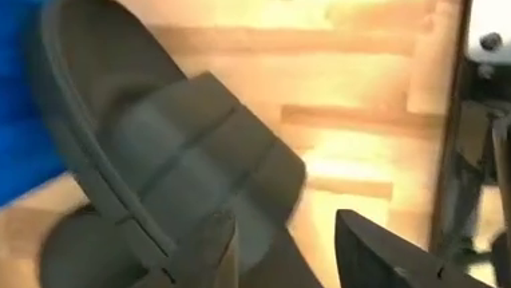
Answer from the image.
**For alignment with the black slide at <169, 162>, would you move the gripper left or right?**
Left

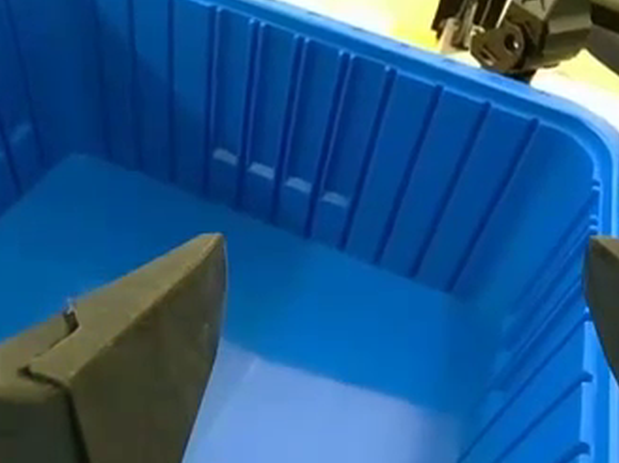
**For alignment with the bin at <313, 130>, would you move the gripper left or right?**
Left

